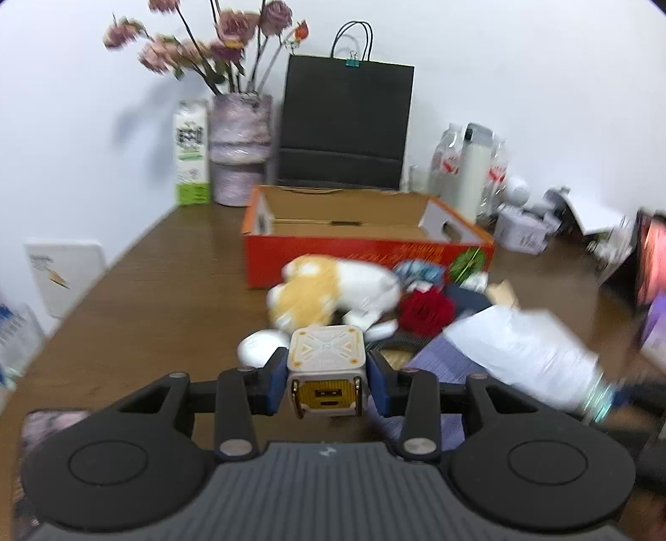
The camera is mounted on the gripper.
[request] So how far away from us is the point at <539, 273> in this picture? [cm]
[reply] About 48.3 cm.
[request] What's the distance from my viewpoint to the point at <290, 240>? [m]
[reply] Somewhere near 0.339 m.
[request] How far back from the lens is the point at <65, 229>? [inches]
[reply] Around 28.2 in.
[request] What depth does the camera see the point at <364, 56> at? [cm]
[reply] I'd estimate 57.0 cm.
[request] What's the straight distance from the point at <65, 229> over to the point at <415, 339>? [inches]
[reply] Best guess: 40.7 in.
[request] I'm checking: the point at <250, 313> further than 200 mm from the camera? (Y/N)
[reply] Y.
